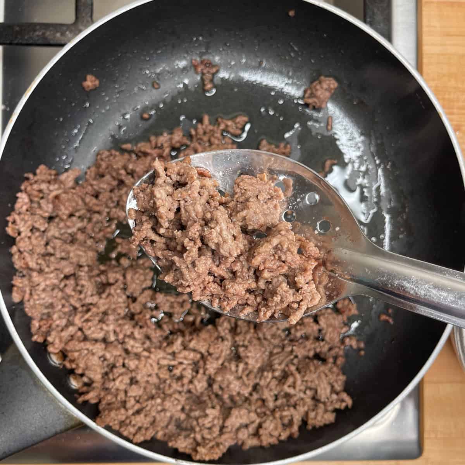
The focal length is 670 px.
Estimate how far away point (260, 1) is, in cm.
38.7
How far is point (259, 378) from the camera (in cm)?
38.8
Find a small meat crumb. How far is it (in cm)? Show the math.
Location: (205, 72)
Endpoints: (200, 59), (212, 88)
Span in the image = √((212 − 200)² + (88 − 59)²) = 31 px
Actual span ≈ 1.9 cm
Depth = focal length × actual span ÷ span in the image = 670 × 1.9 ÷ 31 = 41.1 cm
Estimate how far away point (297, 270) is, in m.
0.323
